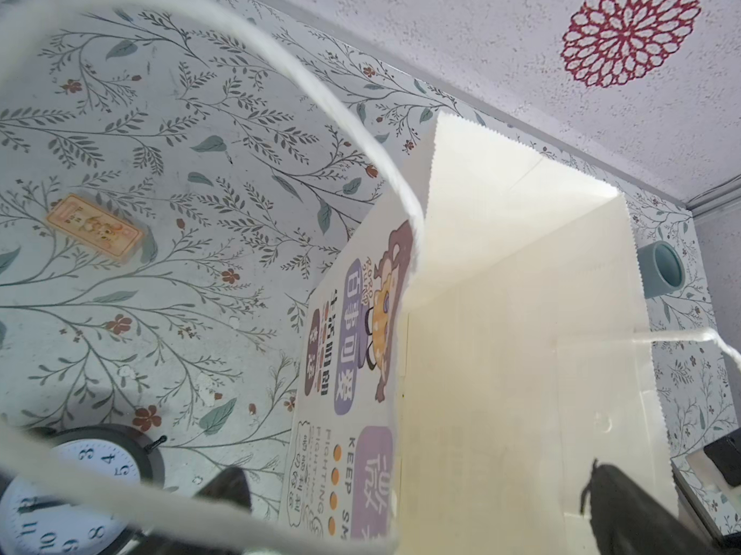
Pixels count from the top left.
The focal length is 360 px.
- Suppose a sheet of paper hides the photo's right half. Would most of the small tan card at pixel [94, 226] be hidden?
= no
- If a tag for the gripper must sit beside it facing away from the small tan card at pixel [94, 226], should it go on the gripper's right or left side?
= right
